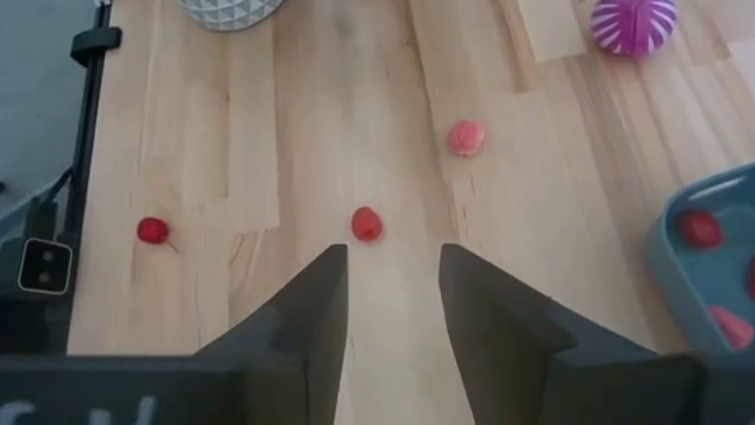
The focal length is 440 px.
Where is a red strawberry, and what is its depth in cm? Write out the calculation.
Location: (698, 228)
Edges: (694, 211), (704, 248)
Span in pixels = √((704 - 694)² + (248 - 211)²) = 38 px
Real span ≈ 2.4 cm
Depth = focal length · real span / span in pixels = 440 · 2.4 / 38 = 27.8 cm
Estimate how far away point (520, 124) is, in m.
0.355
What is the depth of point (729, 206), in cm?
29.2
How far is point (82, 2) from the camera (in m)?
0.524
